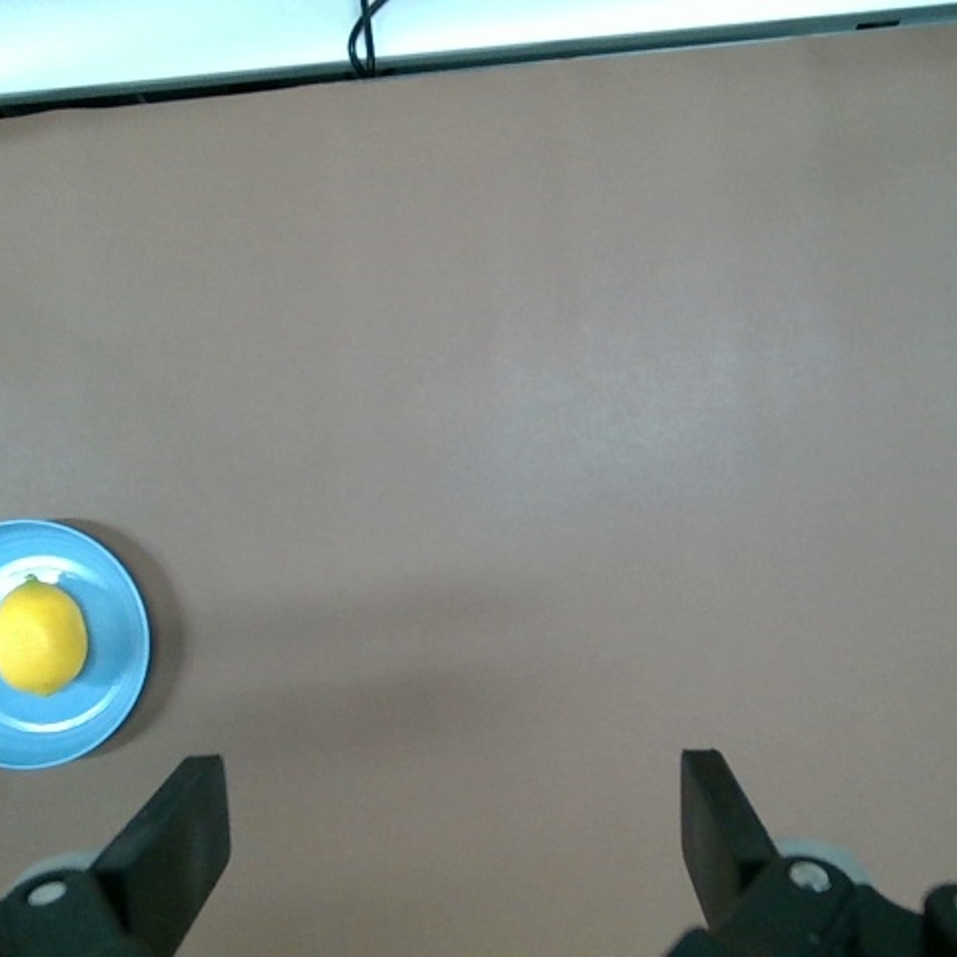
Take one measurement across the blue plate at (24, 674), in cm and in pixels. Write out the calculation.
Real size ≈ 19.8 cm
Edges: (24, 521), (24, 768)
Apparent size = 768 − 521 = 247 px
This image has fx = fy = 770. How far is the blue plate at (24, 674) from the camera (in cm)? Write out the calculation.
Distance = focal length × real size / apparent size = 770 × 19.8 / 247 = 61.7 cm
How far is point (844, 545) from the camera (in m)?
0.627
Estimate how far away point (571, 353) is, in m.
0.631
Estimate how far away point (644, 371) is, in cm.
63.1
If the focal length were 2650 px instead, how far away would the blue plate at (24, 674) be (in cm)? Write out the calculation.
Distance = focal length × real size / apparent size = 2650 × 19.8 / 247 = 212.4 cm
